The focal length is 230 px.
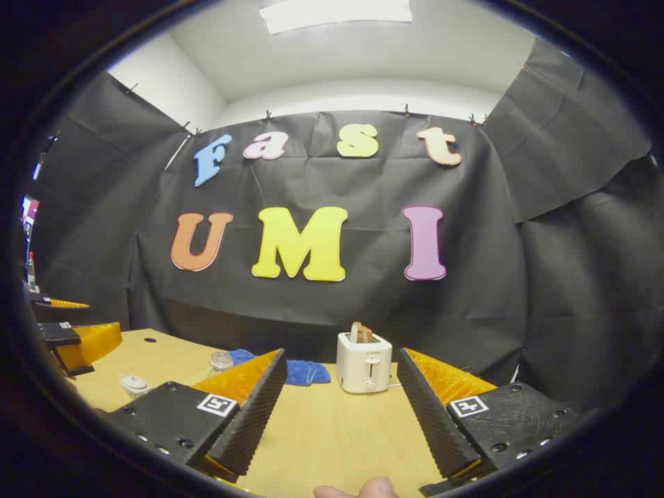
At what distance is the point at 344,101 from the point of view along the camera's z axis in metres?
1.55

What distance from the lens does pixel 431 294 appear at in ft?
2.10

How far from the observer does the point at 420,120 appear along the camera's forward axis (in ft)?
3.12

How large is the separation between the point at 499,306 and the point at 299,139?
3.863ft

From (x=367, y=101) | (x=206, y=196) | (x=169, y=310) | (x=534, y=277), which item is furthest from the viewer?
(x=367, y=101)

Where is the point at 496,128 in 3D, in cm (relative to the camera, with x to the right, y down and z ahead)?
(85.4, -74.2, 74.9)

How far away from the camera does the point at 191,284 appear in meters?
0.75

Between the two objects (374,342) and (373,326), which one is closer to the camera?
(374,342)

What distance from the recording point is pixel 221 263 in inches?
30.17

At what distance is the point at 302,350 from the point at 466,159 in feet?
3.64

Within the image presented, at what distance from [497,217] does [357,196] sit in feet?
1.82

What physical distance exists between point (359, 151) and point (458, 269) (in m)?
0.69

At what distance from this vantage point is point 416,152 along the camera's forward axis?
0.85 metres

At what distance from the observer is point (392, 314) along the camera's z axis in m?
0.65

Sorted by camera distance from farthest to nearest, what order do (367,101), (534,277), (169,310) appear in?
(367,101)
(169,310)
(534,277)

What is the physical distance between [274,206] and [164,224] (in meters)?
0.62

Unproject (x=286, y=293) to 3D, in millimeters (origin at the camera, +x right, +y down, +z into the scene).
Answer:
(-153, 166, 705)

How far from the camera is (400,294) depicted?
659 mm

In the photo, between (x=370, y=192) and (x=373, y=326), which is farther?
(x=370, y=192)

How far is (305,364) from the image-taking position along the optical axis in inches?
23.44

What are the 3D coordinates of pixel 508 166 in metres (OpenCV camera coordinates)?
(0.772, -0.429, 0.683)

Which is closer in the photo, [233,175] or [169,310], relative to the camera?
[169,310]

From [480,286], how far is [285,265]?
666 mm
